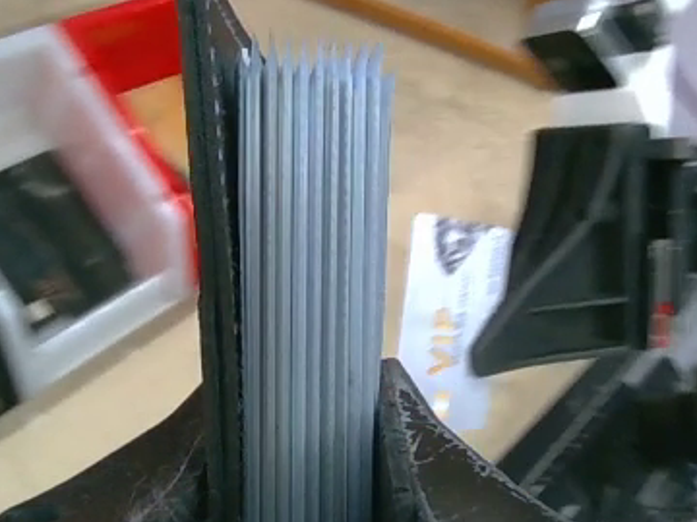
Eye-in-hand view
camera range to point 577,410 ... 694 millimeters
camera range to point 521,327 ... 315 millimeters
camera range to point 186,495 ... 82 millimeters
camera range to point 169,53 ... 564 millimeters
camera range to point 55,84 ... 461 millimeters
camera range to point 115,327 ... 454 millimeters
viewer distance to point 413,196 ... 668 millimeters
